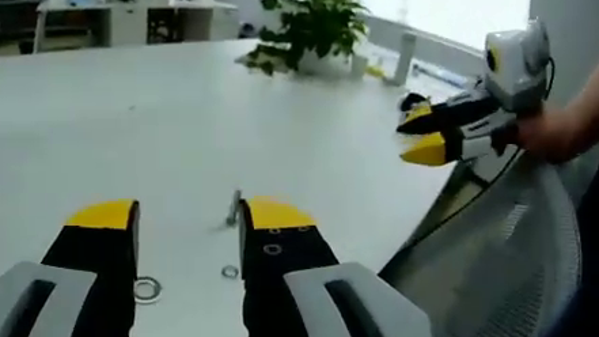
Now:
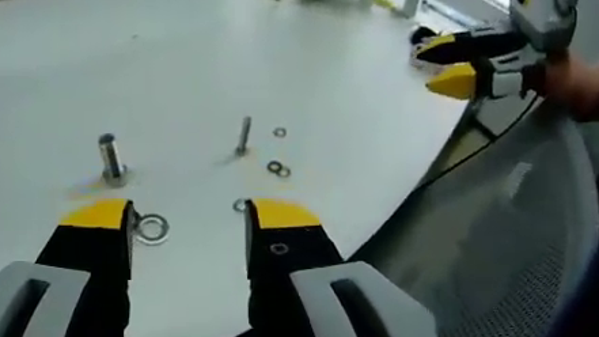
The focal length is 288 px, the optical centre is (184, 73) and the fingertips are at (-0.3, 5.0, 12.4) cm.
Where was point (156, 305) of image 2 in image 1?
out of view
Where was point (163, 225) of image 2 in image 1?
[156, 286]
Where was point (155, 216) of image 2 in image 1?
[148, 278]
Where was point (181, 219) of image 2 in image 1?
[174, 280]
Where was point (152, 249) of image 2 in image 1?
[146, 306]
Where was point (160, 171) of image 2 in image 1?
[155, 237]
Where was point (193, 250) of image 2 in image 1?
[186, 309]
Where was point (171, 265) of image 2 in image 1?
[165, 321]
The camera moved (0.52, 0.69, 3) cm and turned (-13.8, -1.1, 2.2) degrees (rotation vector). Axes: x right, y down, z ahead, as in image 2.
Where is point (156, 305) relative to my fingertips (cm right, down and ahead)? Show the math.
In image 1: out of view, so can't triangulate
Depth by eye ≈ 19.6 cm
Right of the camera ≈ -2.5 cm
Down from the camera ≈ 20.8 cm
From the fingertips = (right, down, depth) - fingertips = (-2.5, 20.8, 19.6) - (-0.3, 5.0, 12.4) = (-2.2, 15.8, 7.2) cm
Between the fingers? no
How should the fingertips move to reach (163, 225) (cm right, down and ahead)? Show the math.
In image 1: (156, 286)
Lens distortion: too large to triangulate
Depth by eye ≈ 27.2 cm
Right of the camera ≈ -2.2 cm
Down from the camera ≈ 15.9 cm
From the fingertips = (right, down, depth) - fingertips = (-2.2, 15.9, 27.2) - (-0.3, 5.0, 12.4) = (-1.9, 10.9, 14.8) cm
Between the fingers? no
